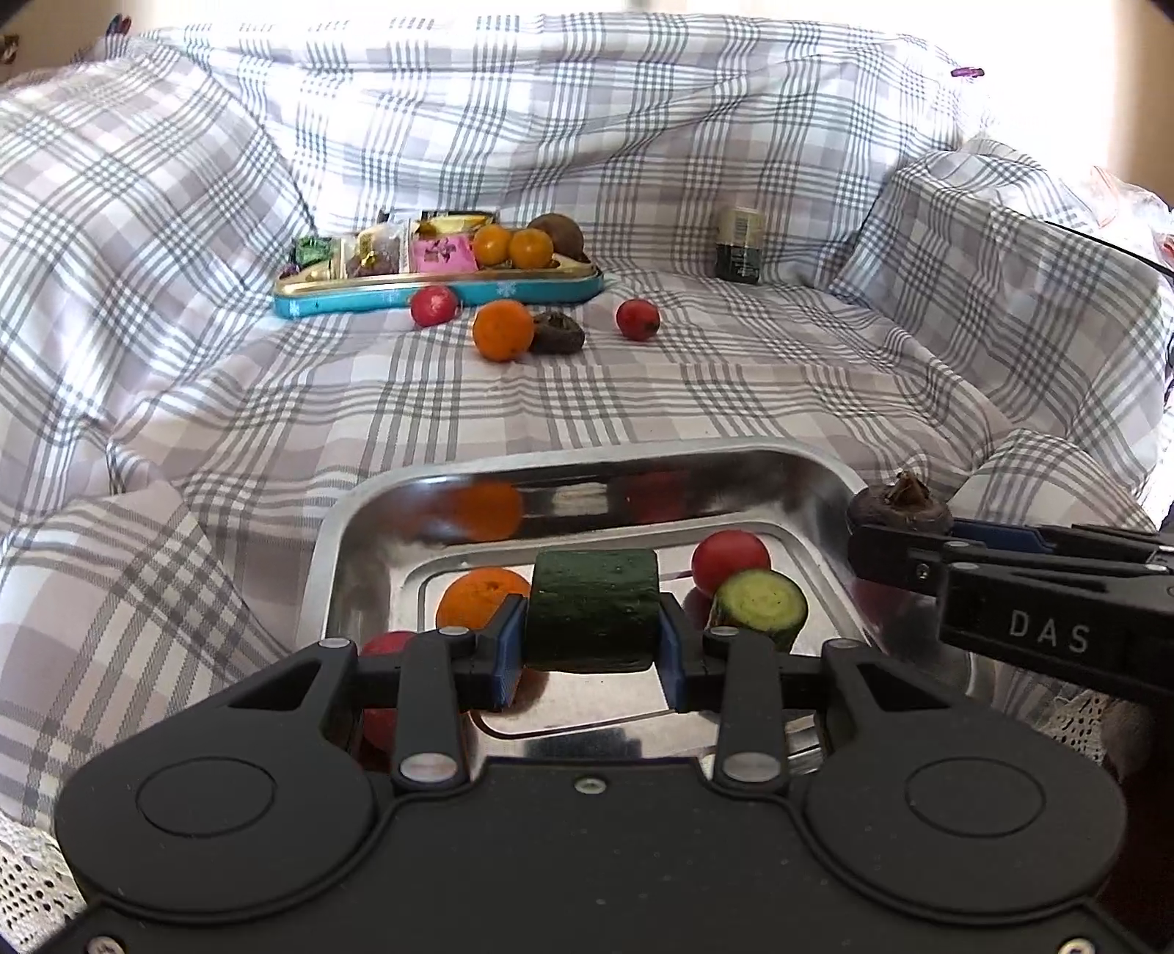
[INFO] the orange at (503, 326) range from camera: 14 inches
[INFO] the tin tray at (389, 548) / the orange at (503, 326) distance: 7 inches
[INFO] the tin tray at (389, 548) or the red fruit at (637, 319) in front: the tin tray
